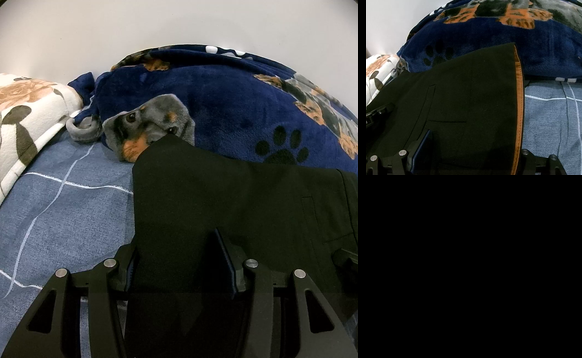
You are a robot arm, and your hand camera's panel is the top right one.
Between the point at (499, 172) and the pants near (464, 97), the distance is 0.08 m.
Between the point at (390, 56) and the point at (403, 88), the distance is 0.36 m.
Between the point at (485, 155) and the point at (447, 128), the distance is 0.05 m.
Between the point at (434, 112) and the point at (500, 85), the distance is 0.08 m.
From the viewpoint of this photo, the pants near (464, 97) is 0.11 m away.
